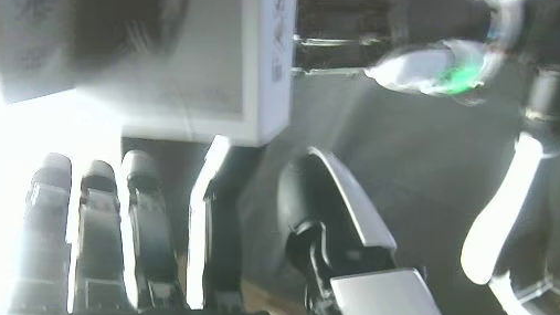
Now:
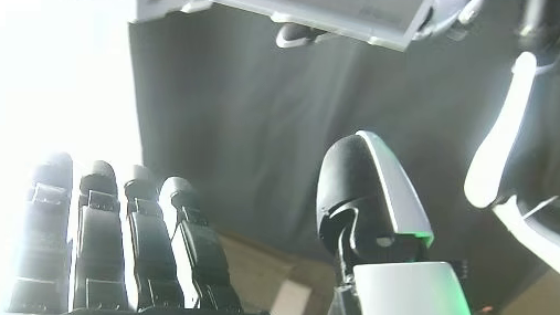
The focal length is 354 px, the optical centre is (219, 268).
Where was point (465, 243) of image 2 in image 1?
[450, 296]
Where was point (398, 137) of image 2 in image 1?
[389, 187]
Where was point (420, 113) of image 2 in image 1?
[413, 166]
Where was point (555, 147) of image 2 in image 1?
[554, 230]
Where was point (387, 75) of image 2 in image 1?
[382, 126]
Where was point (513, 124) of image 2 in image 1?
[515, 206]
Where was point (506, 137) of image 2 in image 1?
[507, 219]
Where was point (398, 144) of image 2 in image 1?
[389, 194]
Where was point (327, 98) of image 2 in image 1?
[321, 143]
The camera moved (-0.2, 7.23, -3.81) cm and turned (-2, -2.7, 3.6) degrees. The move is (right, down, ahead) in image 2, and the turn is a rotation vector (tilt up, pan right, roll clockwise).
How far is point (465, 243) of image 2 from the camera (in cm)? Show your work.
Same point in image 1: (450, 296)
Lens distortion: too large to triangulate
Estimated depth ≈ 98.1 cm
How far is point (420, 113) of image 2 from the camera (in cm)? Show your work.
Same point in image 1: (413, 166)
Lens distortion: too large to triangulate
Estimated depth ≈ 81.4 cm
